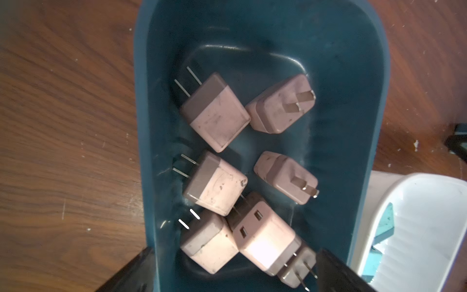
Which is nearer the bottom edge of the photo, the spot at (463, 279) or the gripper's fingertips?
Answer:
The spot at (463, 279) is nearer the bottom of the photo than the gripper's fingertips.
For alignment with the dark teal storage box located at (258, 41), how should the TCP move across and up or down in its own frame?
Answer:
You'd move 2.2 cm right and 10.3 cm up.
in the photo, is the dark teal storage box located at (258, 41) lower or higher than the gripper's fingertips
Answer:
In the photo, the dark teal storage box located at (258, 41) appears higher than the gripper's fingertips.
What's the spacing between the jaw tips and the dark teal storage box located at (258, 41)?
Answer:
Close to 14.7 cm.
